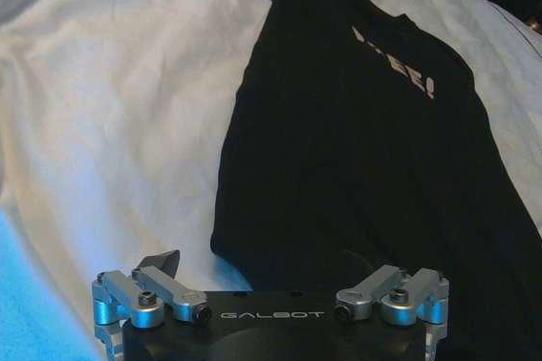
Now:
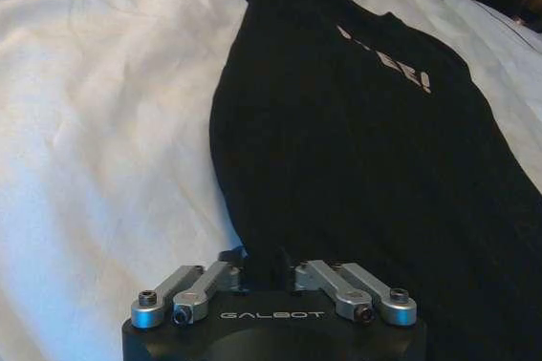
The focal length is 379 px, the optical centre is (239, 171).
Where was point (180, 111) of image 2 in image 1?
[207, 107]
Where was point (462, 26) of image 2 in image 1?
[475, 29]
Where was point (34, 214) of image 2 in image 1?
[89, 190]
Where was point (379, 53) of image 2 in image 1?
[389, 57]
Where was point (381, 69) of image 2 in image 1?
[390, 73]
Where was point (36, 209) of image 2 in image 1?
[91, 186]
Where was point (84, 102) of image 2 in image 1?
[127, 94]
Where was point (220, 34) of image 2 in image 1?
[244, 34]
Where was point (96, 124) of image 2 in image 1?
[137, 115]
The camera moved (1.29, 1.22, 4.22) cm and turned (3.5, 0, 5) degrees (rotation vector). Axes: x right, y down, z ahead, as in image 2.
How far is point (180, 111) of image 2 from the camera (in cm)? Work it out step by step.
In image 1: (207, 107)
Lens distortion: small
With the camera's turn undone = (207, 107) rotated by (-3.5, 0, -5) degrees = (203, 134)
Disparity in x = 203 - 180 = 23 px
Pixels from centre = 203 - 239 = -36 px
Depth = (focal length · move right - pixels from centre · move ahead) / disparity = (379 · 1.29 - (-36) · 4.22) / 23 = (488.91 - (-151.92)) / 23 = 640.83 / 23 = 27.9 cm
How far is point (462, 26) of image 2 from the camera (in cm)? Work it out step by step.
In image 1: (475, 29)
Lens distortion: small
With the camera's turn undone = (475, 29) rotated by (-3.5, 0, -5) degrees = (458, 35)
Disparity in y = 35 - 26 = 9 px, too small to triangulate
Depth ≈ 109.5 cm
